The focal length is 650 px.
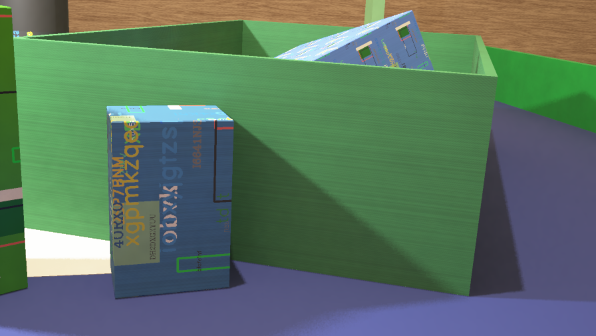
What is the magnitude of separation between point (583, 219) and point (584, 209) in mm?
42

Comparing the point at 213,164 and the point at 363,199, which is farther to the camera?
the point at 363,199

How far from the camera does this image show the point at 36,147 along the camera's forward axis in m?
0.569

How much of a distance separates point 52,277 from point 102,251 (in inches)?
2.26

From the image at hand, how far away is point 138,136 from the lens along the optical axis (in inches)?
17.48

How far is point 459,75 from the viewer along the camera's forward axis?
468 millimetres

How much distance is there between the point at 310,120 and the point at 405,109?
0.073 meters

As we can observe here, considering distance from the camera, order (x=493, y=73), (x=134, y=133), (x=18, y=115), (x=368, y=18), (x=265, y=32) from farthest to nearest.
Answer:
1. (x=368, y=18)
2. (x=265, y=32)
3. (x=18, y=115)
4. (x=493, y=73)
5. (x=134, y=133)

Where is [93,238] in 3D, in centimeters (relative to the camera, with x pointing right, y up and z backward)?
(-18.2, -6.2, -57.7)

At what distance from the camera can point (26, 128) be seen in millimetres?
567

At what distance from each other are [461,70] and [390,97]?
23.42 inches

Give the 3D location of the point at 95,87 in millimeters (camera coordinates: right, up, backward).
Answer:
(-168, 67, -541)

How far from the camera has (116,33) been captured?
0.706m

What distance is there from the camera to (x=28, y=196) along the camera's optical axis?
58.4cm

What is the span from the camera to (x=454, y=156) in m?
0.482

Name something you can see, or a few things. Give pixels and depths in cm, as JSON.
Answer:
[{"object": "box", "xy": [169, 198], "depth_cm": 46.3}]

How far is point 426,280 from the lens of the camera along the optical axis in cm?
51.1

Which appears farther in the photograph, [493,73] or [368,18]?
[368,18]
